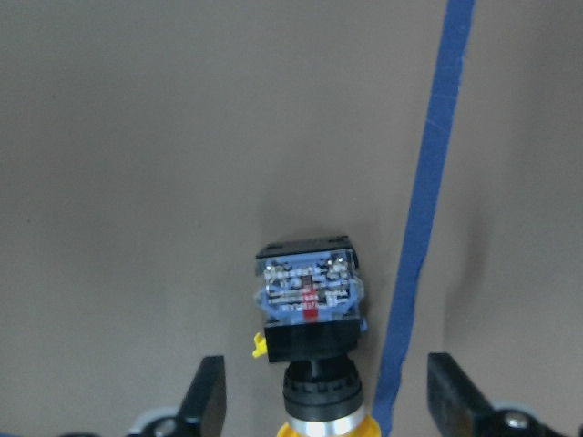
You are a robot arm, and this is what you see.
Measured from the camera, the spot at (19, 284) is 0.180 m away.
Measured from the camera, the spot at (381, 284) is 0.167 m away.
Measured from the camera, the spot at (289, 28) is 0.156 m away.
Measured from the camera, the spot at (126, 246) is 0.173 m away.
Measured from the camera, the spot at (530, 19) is 0.148 m away.
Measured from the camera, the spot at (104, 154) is 0.168 m away.
